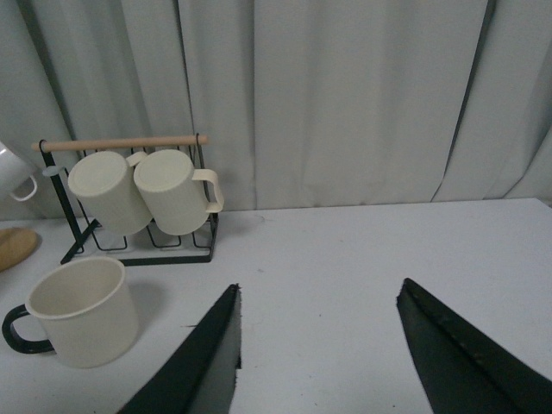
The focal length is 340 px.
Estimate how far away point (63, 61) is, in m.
0.494
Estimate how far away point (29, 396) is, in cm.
34.5
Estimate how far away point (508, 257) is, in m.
0.522
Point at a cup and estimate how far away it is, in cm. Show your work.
Position in the image: (92, 323)
Edges: (55, 270), (81, 368)
Size in the image = √((81 − 55)² + (368 − 270)²) = 101 px
Actual size ≈ 11.0 cm
Depth = focal length × actual size ÷ size in the image = 340 × 11.0 ÷ 101 = 37.0 cm
